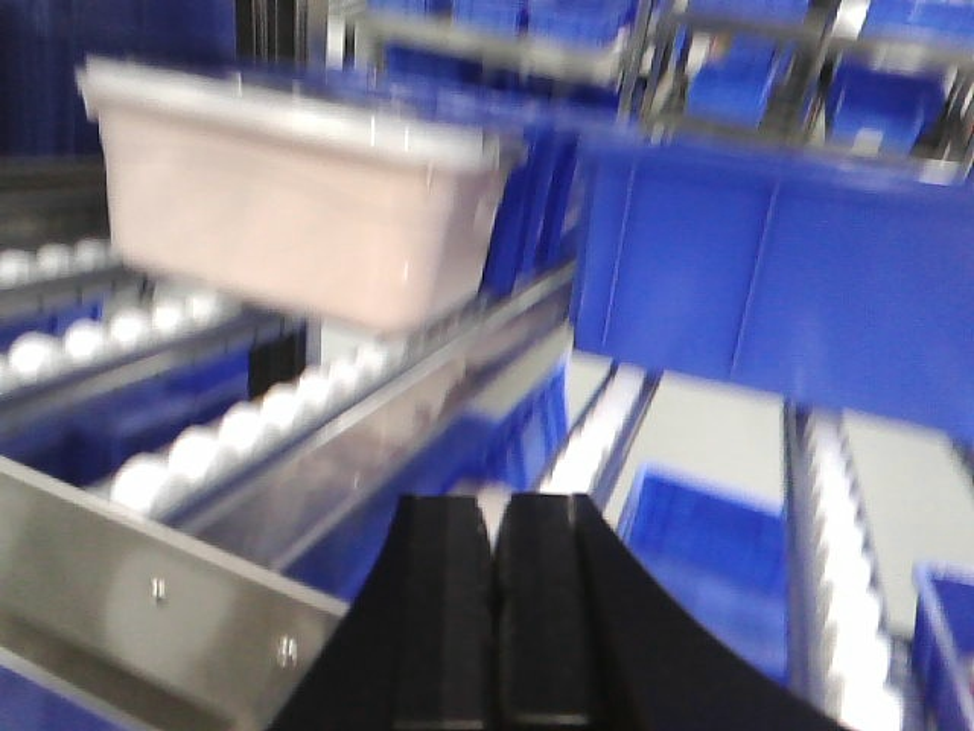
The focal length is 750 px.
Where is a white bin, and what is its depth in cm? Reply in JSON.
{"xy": [288, 206], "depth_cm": 53.3}
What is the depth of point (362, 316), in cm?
54.7
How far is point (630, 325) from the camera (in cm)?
59.0
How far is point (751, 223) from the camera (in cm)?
53.8
